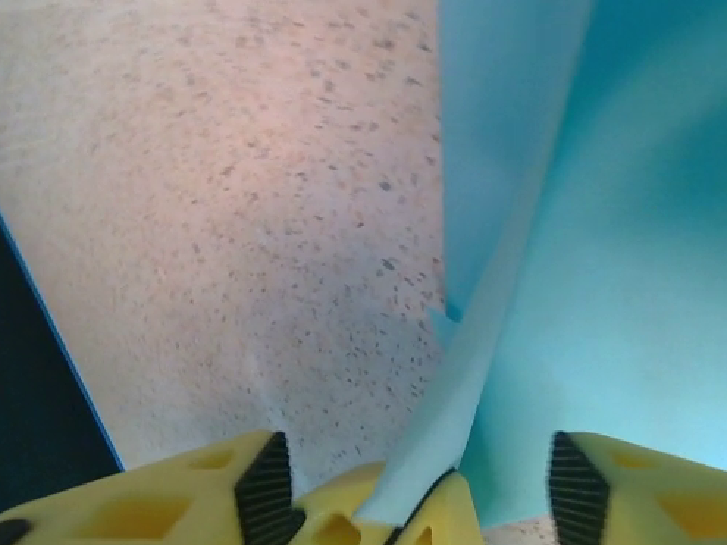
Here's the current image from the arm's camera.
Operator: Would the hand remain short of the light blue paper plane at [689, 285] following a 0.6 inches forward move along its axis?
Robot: Yes.
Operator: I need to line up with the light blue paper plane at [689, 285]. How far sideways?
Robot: Probably 5.6 centimeters right.
